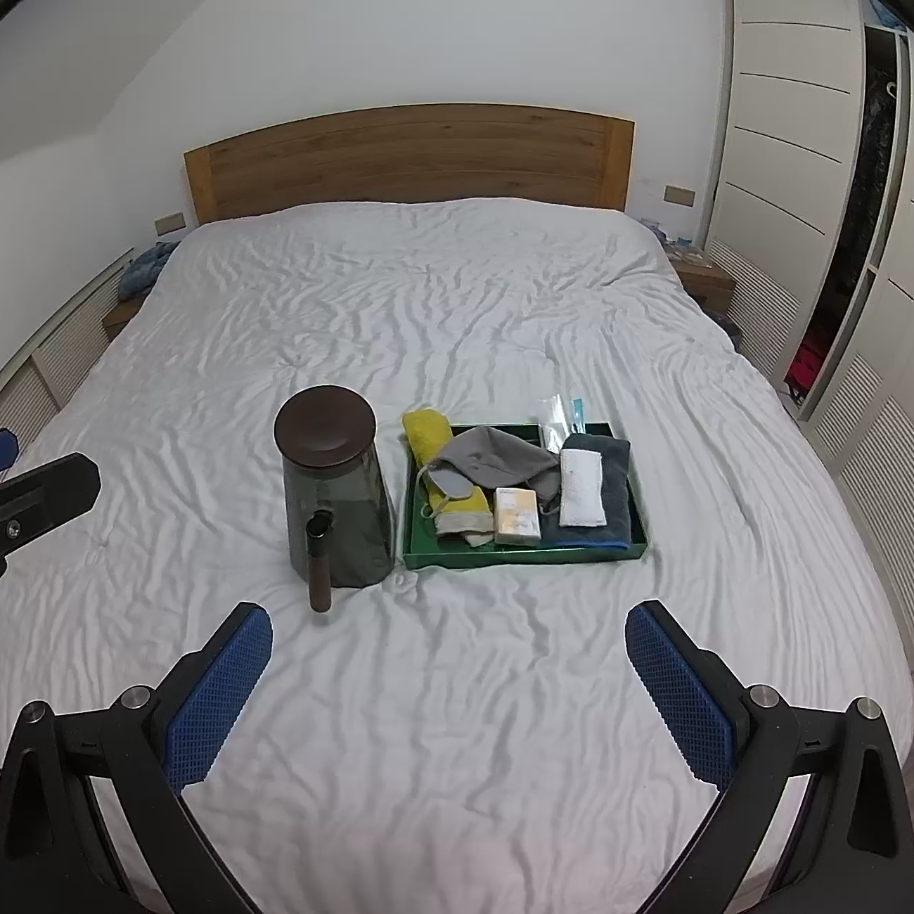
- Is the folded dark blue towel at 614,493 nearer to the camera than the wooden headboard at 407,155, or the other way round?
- The folded dark blue towel
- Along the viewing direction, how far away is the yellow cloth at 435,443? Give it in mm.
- 621 mm
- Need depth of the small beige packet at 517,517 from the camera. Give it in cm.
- 54.0 cm
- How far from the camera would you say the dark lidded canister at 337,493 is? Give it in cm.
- 38.4 cm
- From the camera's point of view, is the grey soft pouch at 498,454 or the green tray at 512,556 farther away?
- The grey soft pouch
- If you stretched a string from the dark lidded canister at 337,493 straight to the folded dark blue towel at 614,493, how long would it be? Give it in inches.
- 13.8 in
